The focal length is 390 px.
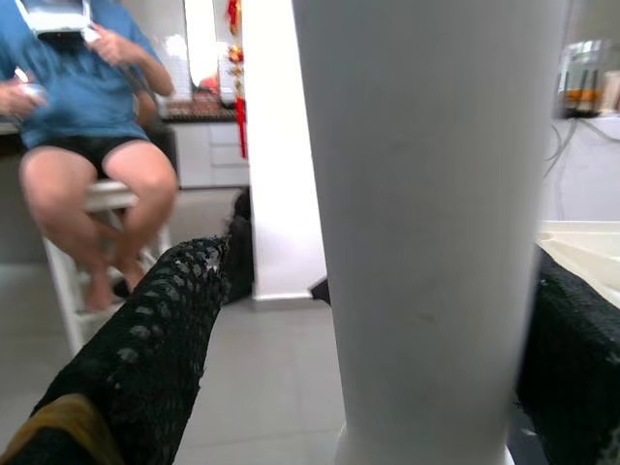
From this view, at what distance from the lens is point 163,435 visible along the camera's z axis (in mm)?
64

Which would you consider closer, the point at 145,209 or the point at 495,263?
the point at 495,263

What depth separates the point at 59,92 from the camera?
983mm

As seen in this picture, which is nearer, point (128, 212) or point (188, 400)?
point (188, 400)

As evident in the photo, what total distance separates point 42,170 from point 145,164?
230 millimetres

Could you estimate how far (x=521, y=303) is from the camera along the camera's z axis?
0.211ft

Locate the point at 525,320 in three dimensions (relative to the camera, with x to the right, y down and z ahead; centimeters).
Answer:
(3.7, 1.6, 6.7)

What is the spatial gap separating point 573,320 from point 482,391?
0.063 ft

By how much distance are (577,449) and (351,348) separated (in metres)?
0.040

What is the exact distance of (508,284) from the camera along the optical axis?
6.1 centimetres

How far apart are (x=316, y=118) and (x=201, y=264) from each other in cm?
4.2

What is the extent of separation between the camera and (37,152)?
3.054 ft

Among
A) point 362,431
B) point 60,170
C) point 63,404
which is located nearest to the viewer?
point 63,404

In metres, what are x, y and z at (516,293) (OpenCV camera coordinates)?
(0.033, 0.010, 0.062)

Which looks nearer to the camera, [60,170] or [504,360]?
[504,360]

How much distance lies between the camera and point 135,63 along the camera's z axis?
3.333 feet

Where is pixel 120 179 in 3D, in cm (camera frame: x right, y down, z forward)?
(-50.0, -12.9, 103.1)

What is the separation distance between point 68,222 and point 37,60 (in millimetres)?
410

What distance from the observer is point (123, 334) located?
0.062 metres

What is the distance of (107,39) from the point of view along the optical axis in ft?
3.100

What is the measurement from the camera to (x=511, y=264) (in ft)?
0.195

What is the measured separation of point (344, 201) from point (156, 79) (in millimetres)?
1196

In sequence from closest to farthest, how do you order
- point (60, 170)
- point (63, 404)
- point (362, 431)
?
point (63, 404), point (362, 431), point (60, 170)
